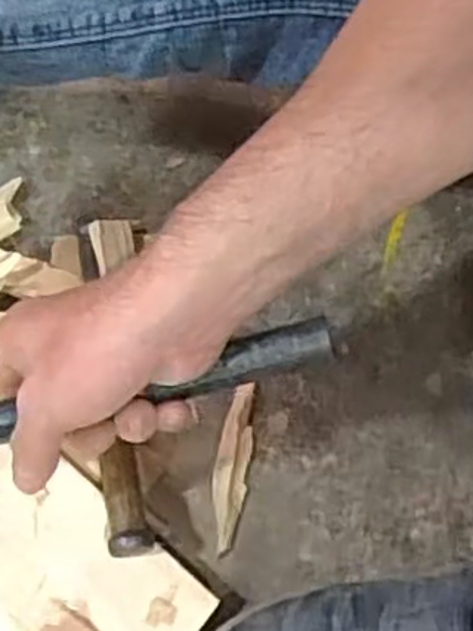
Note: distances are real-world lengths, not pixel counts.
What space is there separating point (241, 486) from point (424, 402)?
4.87 inches

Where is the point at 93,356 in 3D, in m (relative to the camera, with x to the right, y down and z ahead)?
(-0.061, 0.017, 0.395)

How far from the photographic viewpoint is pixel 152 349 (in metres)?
0.396

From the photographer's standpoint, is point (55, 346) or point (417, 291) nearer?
point (55, 346)

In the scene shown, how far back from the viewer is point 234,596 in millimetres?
542

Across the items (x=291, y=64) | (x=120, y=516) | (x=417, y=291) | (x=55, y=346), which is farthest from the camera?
(x=417, y=291)

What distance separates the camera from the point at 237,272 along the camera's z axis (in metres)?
0.383

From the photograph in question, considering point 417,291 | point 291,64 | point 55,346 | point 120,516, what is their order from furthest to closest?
point 417,291
point 120,516
point 291,64
point 55,346

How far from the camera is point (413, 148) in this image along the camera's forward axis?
0.348 metres

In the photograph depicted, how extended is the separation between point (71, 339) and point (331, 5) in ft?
0.633

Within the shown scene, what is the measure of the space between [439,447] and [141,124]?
28.2cm

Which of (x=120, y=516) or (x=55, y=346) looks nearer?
(x=55, y=346)

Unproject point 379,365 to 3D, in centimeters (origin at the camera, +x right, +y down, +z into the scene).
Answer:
(8.6, 2.9, 58.4)

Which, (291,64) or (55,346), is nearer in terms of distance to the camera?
(55,346)

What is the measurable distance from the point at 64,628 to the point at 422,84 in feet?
1.111

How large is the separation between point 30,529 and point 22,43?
0.263 m

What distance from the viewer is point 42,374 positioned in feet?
1.326

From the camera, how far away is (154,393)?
432 mm

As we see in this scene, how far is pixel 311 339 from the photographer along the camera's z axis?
0.429 meters

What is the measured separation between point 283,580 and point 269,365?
0.169 m

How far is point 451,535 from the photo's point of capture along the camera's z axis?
56.2cm

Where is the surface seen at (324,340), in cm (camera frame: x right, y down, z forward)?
(3.9, 1.0, 42.9)

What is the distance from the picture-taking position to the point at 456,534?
22.16 inches
